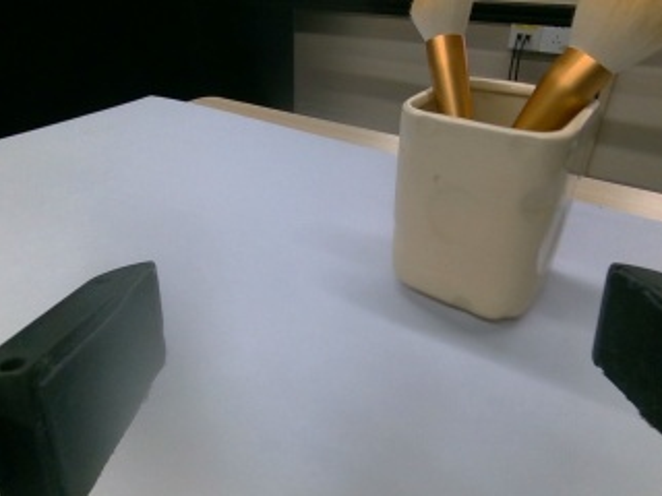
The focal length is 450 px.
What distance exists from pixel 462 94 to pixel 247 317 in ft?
0.550

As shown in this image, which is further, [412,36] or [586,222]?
[412,36]

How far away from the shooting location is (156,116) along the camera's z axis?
570 mm

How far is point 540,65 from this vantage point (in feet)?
4.161

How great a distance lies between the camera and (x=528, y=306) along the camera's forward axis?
243 mm

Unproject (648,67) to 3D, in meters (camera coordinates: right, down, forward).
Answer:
(0.827, -0.471, 1.150)

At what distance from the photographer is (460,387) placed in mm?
210

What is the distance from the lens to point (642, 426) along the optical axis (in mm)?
189

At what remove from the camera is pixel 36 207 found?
0.373 metres

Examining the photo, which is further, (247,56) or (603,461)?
(247,56)

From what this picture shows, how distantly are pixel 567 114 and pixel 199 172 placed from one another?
1.030ft

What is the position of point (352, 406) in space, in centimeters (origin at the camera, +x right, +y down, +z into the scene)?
(1.0, 7.2, 20.3)

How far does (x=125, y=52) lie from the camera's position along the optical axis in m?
1.155

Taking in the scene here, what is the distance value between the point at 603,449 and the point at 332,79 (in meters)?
1.689

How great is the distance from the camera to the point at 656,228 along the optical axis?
0.323 meters

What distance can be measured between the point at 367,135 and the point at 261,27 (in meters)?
0.934

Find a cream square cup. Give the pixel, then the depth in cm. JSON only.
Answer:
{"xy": [483, 197], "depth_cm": 20.5}

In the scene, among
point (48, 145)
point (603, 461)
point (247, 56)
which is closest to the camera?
point (603, 461)
